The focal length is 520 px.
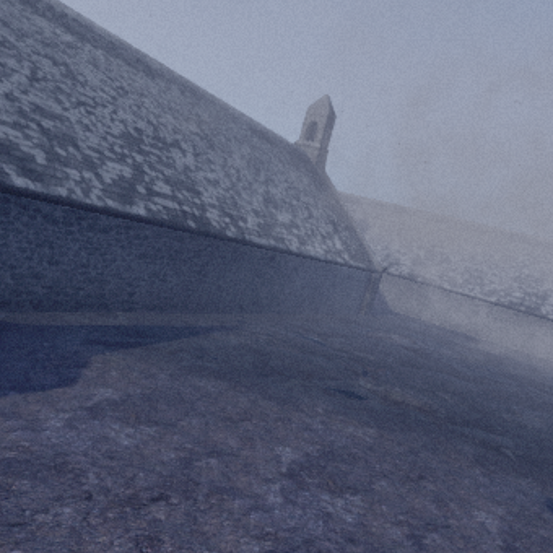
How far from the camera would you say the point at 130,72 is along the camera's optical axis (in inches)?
811

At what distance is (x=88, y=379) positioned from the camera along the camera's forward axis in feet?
32.7

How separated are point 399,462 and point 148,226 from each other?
33.4 feet

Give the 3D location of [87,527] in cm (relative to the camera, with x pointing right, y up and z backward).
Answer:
(-191, -259, -572)

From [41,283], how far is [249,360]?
5458 mm

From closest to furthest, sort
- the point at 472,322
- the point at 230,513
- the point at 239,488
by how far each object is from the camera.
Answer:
the point at 230,513
the point at 239,488
the point at 472,322

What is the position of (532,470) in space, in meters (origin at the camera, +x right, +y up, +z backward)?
(5.55, -4.20, -10.66)

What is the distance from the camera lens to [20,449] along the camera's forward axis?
6996 millimetres

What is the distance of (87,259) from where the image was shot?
47.8ft

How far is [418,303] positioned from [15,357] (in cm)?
3354

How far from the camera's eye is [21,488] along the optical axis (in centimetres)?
617

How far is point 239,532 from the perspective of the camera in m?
6.18

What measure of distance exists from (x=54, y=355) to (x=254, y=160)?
54.6 ft

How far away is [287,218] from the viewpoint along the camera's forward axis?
80.7 ft

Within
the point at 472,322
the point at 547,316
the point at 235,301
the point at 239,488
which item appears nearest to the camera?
the point at 239,488

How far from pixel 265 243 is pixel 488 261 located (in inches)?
1022

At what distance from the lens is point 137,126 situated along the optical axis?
1839 centimetres

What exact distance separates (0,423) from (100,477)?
180cm

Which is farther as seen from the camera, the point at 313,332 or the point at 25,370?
the point at 313,332

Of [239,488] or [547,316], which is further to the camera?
[547,316]

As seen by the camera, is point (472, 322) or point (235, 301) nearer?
point (235, 301)

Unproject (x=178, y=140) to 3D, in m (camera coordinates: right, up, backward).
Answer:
(-3.57, 5.12, -20.18)

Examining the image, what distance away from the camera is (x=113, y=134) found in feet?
55.3
